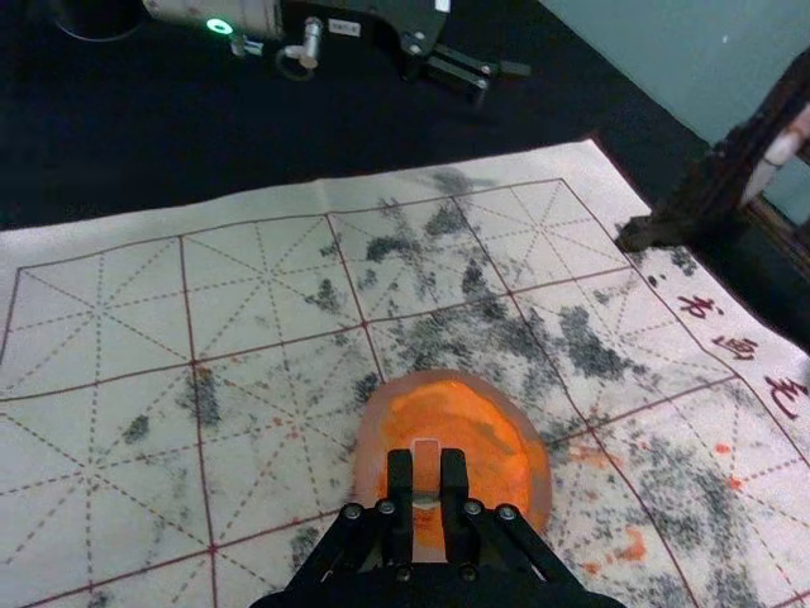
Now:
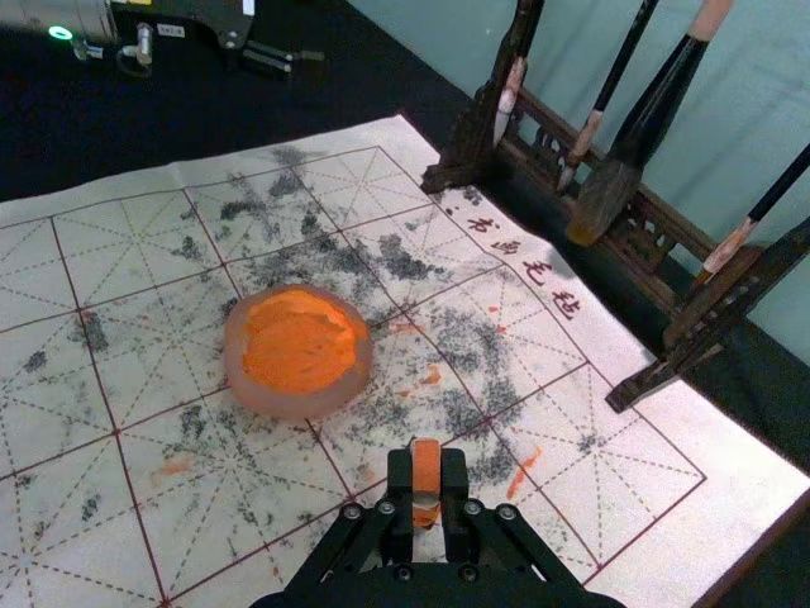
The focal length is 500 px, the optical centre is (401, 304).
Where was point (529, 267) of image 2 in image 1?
[774, 387]
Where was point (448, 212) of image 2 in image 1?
[651, 281]
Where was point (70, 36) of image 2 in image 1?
[229, 29]
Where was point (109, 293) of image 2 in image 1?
[229, 345]
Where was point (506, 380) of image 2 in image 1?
[743, 572]
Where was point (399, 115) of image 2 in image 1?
[589, 140]
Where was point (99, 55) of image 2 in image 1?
[257, 51]
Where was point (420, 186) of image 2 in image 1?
[615, 241]
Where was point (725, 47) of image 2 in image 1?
out of view
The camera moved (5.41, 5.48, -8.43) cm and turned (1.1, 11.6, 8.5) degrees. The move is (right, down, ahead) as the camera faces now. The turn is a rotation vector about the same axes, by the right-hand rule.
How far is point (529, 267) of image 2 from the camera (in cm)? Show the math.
Match in image 1: (774, 387)
Lens distortion: small
With the camera's turn undone = (774, 387) rotated by (-1.1, -11.6, -8.5) degrees = (644, 344)
Shift in x = 644 − 529 = 115 px
Pixels from centre = 644 − 401 = 243 px
Depth = (focal length × move right − pixels from centre × move ahead) ÷ shift = (500 × 5.41 − 243 × (-8.43)) ÷ 115 = (2705 − (-2048.49)) ÷ 115 = 4753.49 ÷ 115 = 41.3 cm
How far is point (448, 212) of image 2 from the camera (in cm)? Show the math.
Match in image 1: (651, 281)
Lens distortion: small
With the camera's turn undone = (651, 281) rotated by (-1.1, -11.6, -8.5) degrees = (530, 265)
Shift in x = 530 − 448 = 82 px
Pixels from centre = 530 − 401 = 129 px
Depth = (focal length × move right − pixels from centre × move ahead) ÷ shift = (500 × 5.41 − 129 × (-8.43)) ÷ 82 = (2705 − (-1087.47)) ÷ 82 = 3792.47 ÷ 82 = 46.2 cm
